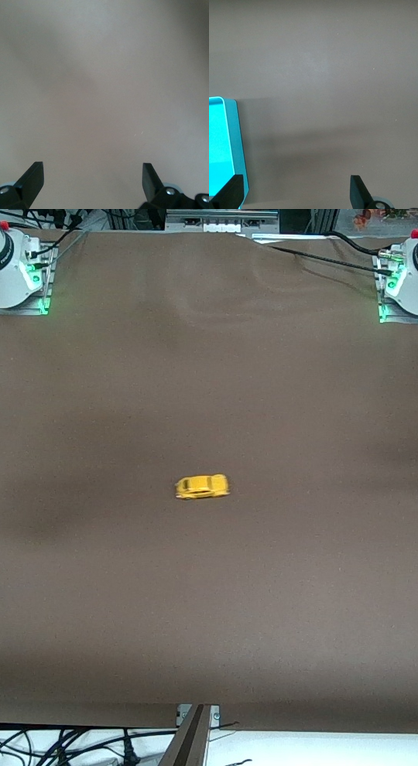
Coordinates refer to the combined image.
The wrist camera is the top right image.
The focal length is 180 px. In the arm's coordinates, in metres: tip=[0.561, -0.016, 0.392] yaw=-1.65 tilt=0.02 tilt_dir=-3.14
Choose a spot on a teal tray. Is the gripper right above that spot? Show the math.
Teal tray: pixel (235, 137)
Where the gripper would land: (306, 116)
Error right in the image: about -0.196 m
Error up in the image: about -0.046 m
Image right, in the arm's axes = (cos(yaw), sin(yaw)) = (cos(-1.65), sin(-1.65)) = (-0.079, -0.997)
Image up, in the arm's axes = (-sin(yaw), cos(yaw)) = (0.997, -0.079)
Move = error right * image right + error up * image up = -0.196 * (-0.079, -0.997) + (-0.046) * (0.997, -0.079) = (-0.030, 0.199) m
Target = tip + move = (0.561, -0.016) + (-0.030, 0.199) = (0.531, 0.183) m
Length of the move = sqrt((-0.030)^2 + 0.199^2) = 0.201 m
Lined up (within 0.02 m)? 0.201 >= 0.02, so no
